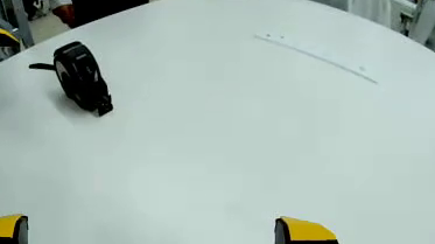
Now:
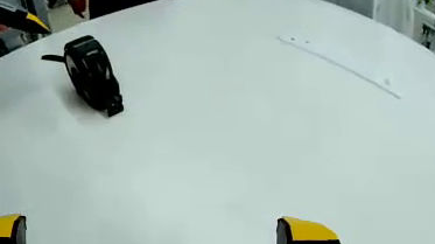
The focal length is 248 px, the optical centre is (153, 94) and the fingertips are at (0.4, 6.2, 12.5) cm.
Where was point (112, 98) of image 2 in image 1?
[102, 98]
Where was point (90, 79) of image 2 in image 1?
[80, 83]
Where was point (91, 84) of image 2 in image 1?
[81, 87]
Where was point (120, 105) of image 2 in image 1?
[110, 105]
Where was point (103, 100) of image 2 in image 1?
[93, 101]
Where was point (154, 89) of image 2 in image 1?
[141, 89]
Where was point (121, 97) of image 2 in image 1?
[109, 97]
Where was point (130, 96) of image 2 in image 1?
[118, 97]
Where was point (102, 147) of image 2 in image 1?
[95, 149]
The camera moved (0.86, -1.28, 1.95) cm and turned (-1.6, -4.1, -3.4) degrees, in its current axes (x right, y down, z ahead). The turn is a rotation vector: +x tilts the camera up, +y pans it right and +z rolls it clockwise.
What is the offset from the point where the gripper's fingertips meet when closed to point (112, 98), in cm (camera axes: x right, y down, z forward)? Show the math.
Same point in image 1: (102, 98)
Lens distortion: small
Corrected for the turn = (102, 98) rotated by (1.6, 4.1, 3.4) degrees = (120, 89)
Shift in y = 89 - 98 = -9 px, too small to triangulate
Depth by eye ≈ 33.3 cm
Right of the camera = (x - centre x) · depth / focal length = (112 - 153) · 33.3 / 248 = -5.5 cm
Down from the camera = (y - centre y) · depth / focal length = (98 - 94) · 33.3 / 248 = 0.5 cm
Offset = (right, down, depth) - fingertips = (-5.5, 0.5, 33.3) - (0.4, 6.2, 12.5) = (-5.9, -5.7, 20.8) cm
Between the fingers? no
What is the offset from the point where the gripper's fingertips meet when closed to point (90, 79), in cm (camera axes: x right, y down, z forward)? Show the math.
Same point in image 1: (80, 83)
Lens distortion: too large to triangulate
Depth by eye ≈ 32.6 cm
Right of the camera ≈ -8.5 cm
Down from the camera ≈ -1.9 cm
Offset = (right, down, depth) - fingertips = (-8.5, -1.9, 32.6) - (0.4, 6.2, 12.5) = (-8.9, -8.1, 20.1) cm
Between the fingers? no
